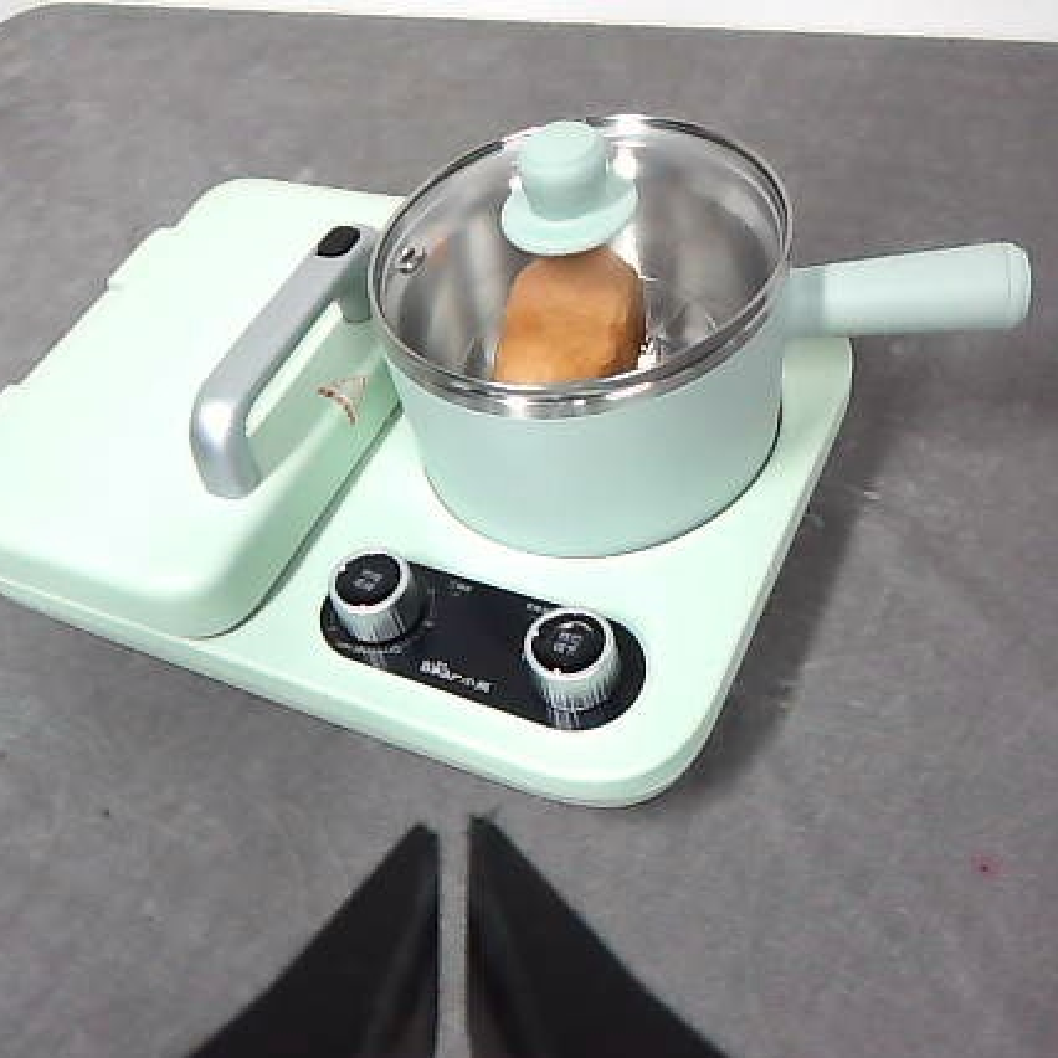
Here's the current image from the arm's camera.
If the gripper is at the image centre, which way, left or right, must it move in the image to reach the lid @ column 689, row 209?
right

Bucketing x into two bins where bin 0 is the left half, which does the lid fall in, column 0 or column 1?
column 1

